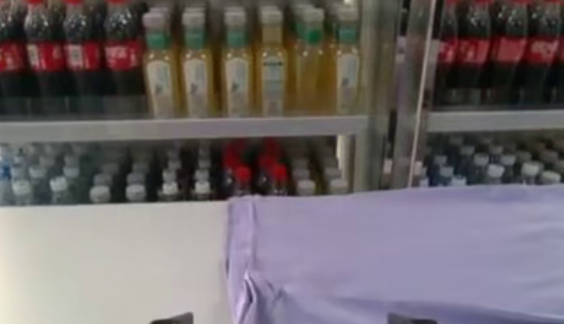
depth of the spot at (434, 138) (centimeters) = 126.6
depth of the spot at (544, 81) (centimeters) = 103.4
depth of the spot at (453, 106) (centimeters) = 102.1
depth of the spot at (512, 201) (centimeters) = 44.9
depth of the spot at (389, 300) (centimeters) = 31.2
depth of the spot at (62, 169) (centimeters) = 104.4
